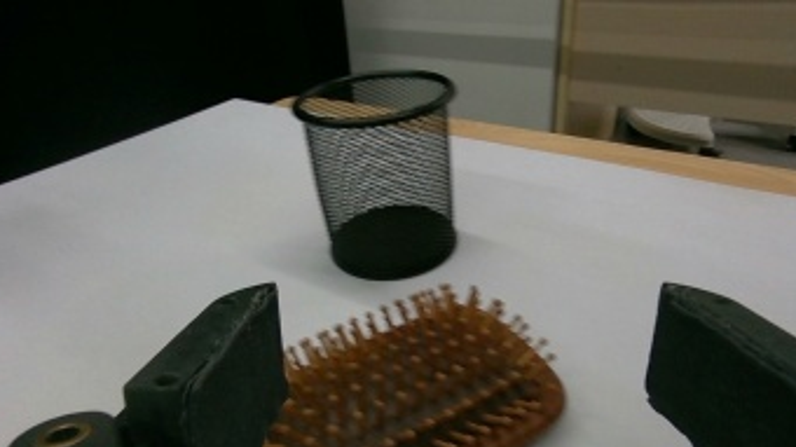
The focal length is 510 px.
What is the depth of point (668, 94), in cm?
131.3
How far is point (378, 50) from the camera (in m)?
1.713
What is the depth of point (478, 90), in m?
1.572
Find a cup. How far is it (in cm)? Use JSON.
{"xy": [406, 181], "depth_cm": 27.7}
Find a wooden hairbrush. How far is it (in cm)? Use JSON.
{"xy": [427, 392], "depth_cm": 20.0}
